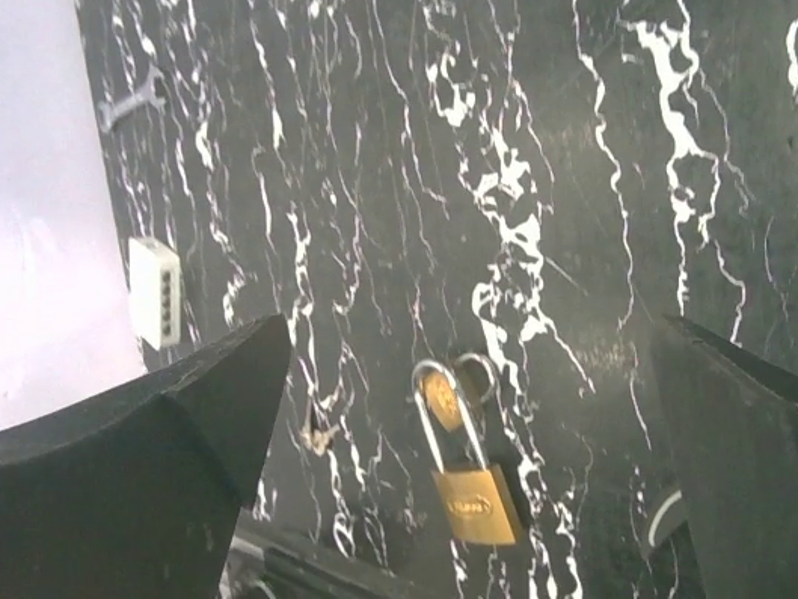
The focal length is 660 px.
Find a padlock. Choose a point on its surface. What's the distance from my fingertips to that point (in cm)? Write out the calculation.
Where the fingertips would meet: at (469, 327), depth ≈ 14.9 cm
Padlock: at (483, 516), depth ≈ 38.2 cm
Forward = object depth - fingertip depth = 38.2 - 14.9 = 23.3 cm
Right of the fingertips ≈ 0.5 cm
Down from the fingertips ≈ 14.1 cm
Distance = sqrt(forward^2 + right^2 + down^2) = sqrt(23.3^2 + 0.5^2 + 14.1^2) = 27.2 cm
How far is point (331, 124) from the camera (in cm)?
45.5
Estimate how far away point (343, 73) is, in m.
0.439
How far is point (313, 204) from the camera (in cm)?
48.5
